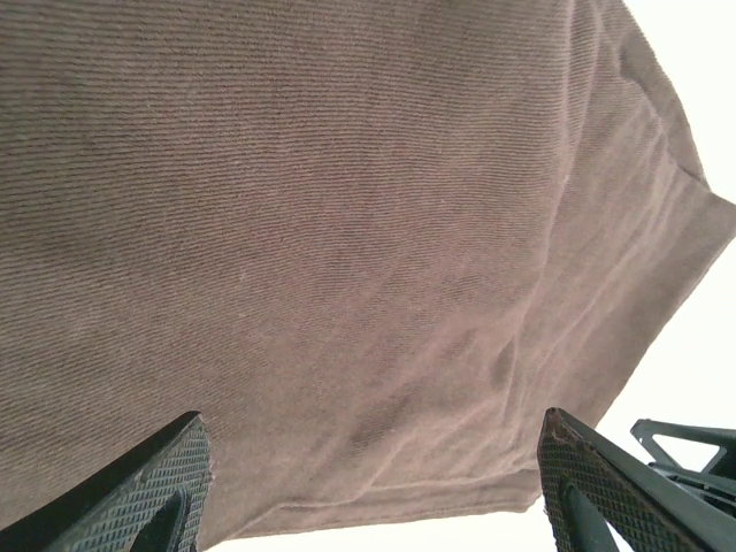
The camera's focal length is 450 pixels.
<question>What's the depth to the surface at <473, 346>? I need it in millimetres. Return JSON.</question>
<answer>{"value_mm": 252}</answer>
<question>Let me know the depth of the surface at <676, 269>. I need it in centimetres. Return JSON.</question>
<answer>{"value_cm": 36.8}</answer>
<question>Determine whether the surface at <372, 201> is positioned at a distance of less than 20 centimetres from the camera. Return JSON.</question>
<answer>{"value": true}</answer>
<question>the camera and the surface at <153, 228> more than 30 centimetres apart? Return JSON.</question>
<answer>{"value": false}</answer>
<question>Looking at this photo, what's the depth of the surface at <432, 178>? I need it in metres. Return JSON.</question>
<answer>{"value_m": 0.174}</answer>
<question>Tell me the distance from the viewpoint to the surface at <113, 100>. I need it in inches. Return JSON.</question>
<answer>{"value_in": 4.2}</answer>
